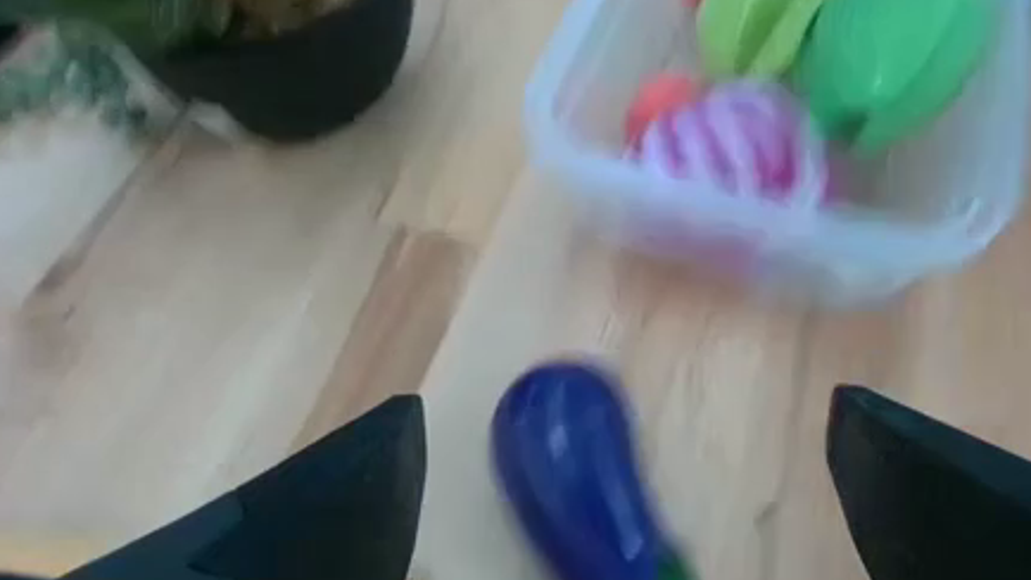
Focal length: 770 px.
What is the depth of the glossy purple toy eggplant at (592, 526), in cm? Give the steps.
Actual size ≈ 2.8 cm
Opposite edges: (536, 550), (653, 502)
Size in pixels = √((653 − 536)² + (550 − 502)²) = 126 px
Depth = focal length × actual size ÷ size in pixels = 770 × 2.8 ÷ 126 = 17.1 cm
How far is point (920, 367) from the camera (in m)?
0.213
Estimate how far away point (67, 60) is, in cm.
25.7
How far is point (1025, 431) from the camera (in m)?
0.201
